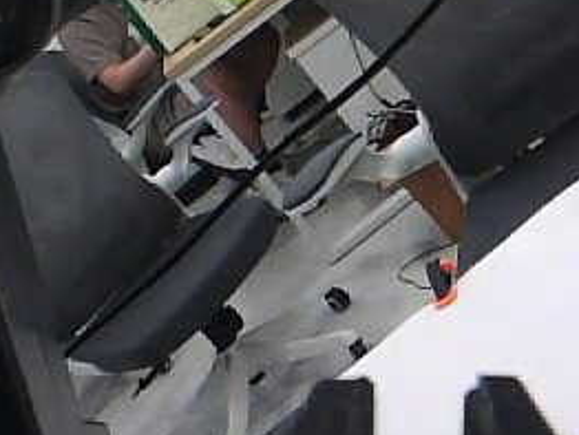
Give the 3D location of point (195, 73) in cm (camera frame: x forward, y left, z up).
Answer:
(292.3, 24.9, 38.4)

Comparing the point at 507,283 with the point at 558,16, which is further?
the point at 558,16

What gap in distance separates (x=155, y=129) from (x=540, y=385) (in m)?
2.743

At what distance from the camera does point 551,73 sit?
5.117 ft

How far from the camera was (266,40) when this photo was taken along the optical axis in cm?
316.5

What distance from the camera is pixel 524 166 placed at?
1.597 metres

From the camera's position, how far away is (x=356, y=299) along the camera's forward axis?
2708 mm

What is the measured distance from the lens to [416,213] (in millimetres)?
2875

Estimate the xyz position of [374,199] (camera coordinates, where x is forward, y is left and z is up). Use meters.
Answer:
(3.181, -0.249, 0.051)

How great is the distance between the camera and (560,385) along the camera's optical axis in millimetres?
597

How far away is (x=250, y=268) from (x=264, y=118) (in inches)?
44.41

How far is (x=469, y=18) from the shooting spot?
1.561 meters

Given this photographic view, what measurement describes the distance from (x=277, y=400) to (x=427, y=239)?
1.759 feet

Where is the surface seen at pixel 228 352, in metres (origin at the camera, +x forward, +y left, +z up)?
(2.692, 0.144, -0.325)

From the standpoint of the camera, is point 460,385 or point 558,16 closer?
point 460,385

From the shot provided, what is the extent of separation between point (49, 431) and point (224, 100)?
8.740 ft

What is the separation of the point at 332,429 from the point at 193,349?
312.4 cm

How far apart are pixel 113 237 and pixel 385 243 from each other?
69.8 cm

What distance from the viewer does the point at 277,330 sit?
2.886 metres

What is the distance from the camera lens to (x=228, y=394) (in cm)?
261.8
